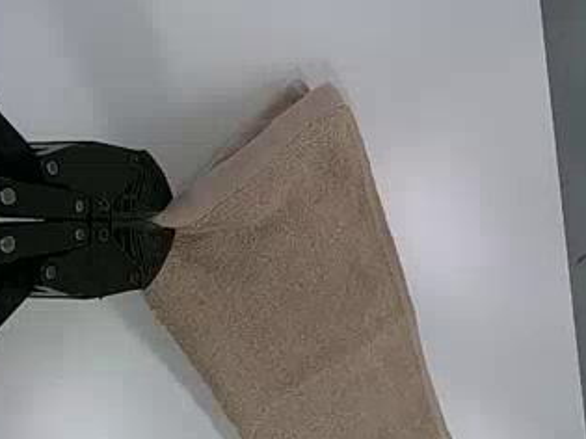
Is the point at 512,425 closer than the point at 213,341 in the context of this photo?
No

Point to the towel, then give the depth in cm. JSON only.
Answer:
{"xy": [306, 266], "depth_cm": 30.5}

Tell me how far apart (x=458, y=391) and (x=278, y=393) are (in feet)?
0.706

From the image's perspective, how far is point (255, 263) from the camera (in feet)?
0.952

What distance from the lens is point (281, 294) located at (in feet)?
0.997

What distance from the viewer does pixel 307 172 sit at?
283 millimetres

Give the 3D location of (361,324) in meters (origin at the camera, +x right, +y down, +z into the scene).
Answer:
(0.059, 0.090, 0.341)

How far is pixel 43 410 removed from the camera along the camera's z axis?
26.5cm

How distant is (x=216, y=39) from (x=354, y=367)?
0.915 ft

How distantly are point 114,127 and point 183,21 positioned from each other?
0.075m

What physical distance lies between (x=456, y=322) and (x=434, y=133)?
7.53 inches

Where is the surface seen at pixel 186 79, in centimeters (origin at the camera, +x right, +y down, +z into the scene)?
(-6.5, -8.6, 24.9)

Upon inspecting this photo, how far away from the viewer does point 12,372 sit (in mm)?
253

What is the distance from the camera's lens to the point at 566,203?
5.670ft

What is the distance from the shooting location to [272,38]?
26.1 cm

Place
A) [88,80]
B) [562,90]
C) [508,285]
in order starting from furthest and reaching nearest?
1. [562,90]
2. [508,285]
3. [88,80]

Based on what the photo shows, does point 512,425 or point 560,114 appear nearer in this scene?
point 512,425

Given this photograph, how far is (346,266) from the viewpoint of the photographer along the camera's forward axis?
32.1 centimetres
